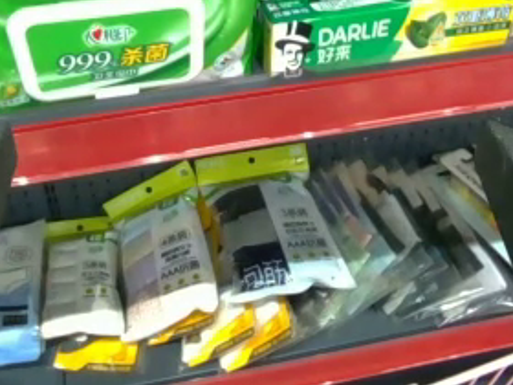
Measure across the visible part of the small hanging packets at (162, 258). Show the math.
Actual size ~ 21.2 cm
Endpoints: (151, 177), (172, 325)
Size in the image = sqrt((172 - 151)**2 + (325 - 177)**2) = 149 px
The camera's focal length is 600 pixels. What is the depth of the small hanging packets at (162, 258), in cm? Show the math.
Distance = focal length * actual size / size in the image = 600 * 21.2 / 149 = 85.4 cm
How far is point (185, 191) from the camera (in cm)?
89.3
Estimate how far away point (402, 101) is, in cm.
46.7
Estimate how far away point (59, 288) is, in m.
0.797
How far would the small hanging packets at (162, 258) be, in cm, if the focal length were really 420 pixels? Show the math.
Distance = focal length * actual size / size in the image = 420 * 21.2 / 149 = 59.8 cm
